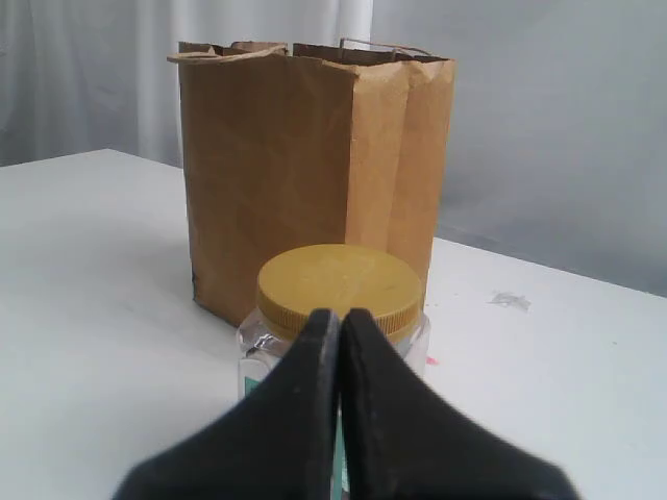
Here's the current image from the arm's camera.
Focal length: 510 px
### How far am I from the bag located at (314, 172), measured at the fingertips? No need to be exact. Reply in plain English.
The gap is 28 cm.

